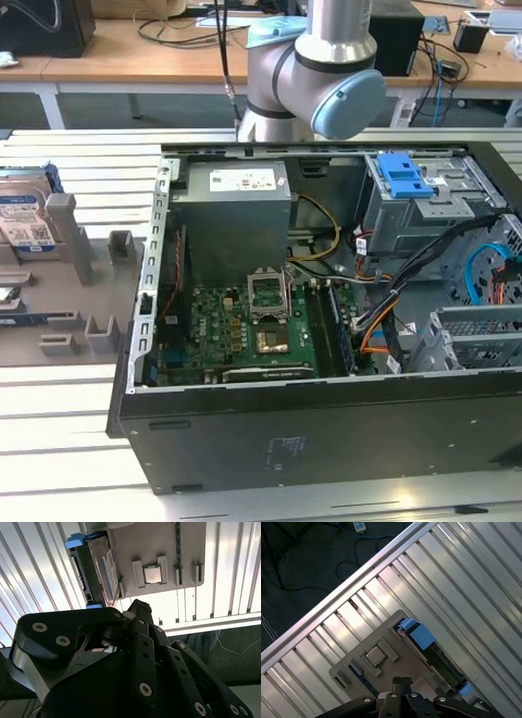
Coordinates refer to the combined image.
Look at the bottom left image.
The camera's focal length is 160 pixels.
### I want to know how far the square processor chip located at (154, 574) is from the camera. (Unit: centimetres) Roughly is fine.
31 centimetres.

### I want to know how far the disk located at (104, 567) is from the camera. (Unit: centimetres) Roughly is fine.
21 centimetres.

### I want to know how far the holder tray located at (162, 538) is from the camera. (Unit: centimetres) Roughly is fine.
29 centimetres.

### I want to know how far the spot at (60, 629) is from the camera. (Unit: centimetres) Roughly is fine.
8 centimetres.

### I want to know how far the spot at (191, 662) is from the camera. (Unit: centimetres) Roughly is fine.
11 centimetres.

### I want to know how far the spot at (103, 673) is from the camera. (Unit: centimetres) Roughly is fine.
7 centimetres.

